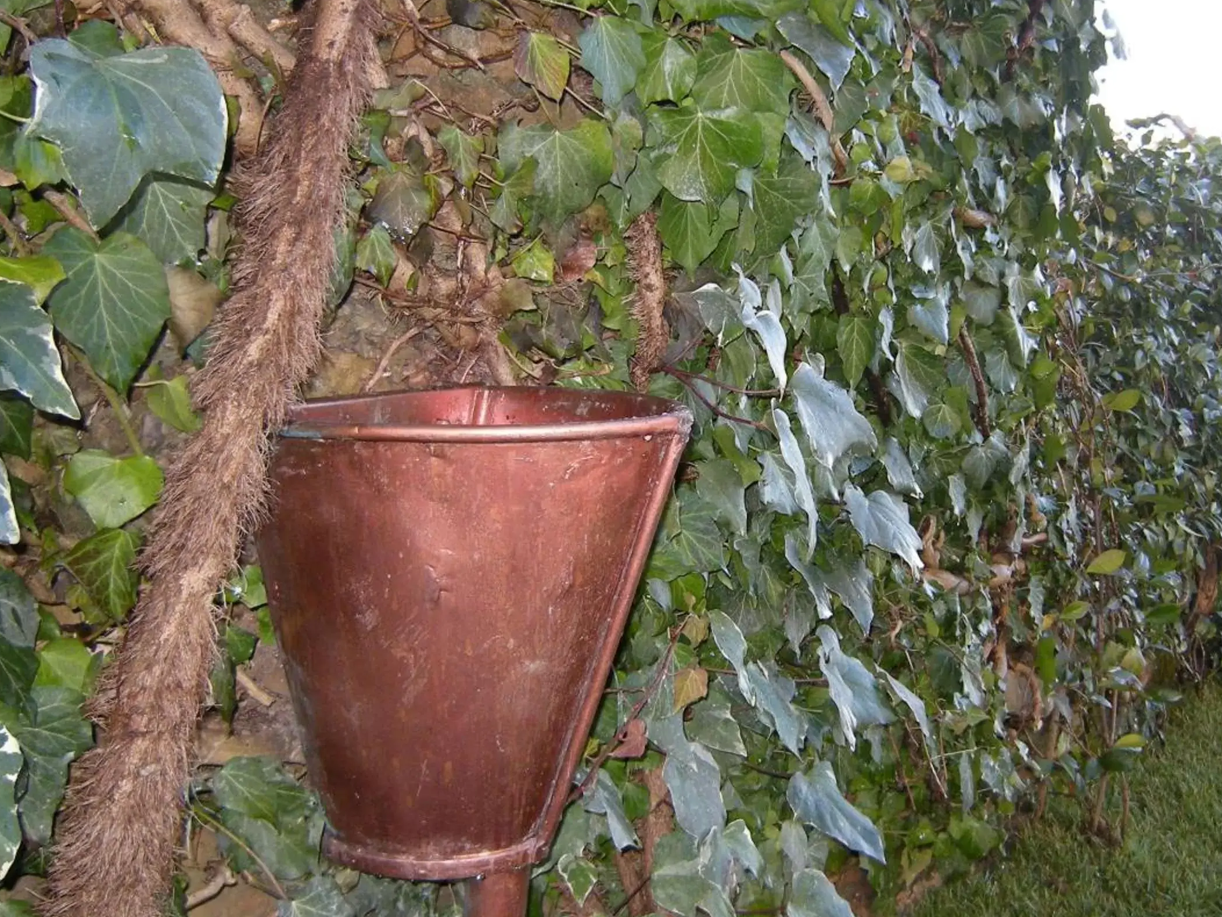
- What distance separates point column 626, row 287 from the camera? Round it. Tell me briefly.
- I'd estimate 124 cm.
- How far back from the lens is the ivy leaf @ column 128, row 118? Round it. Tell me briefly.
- The camera is 82 cm from the ivy leaf @ column 128, row 118.
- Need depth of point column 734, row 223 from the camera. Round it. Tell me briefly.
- Point column 734, row 223 sits about 123 cm away.
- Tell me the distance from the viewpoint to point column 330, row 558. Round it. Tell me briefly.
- Roughly 88 cm.
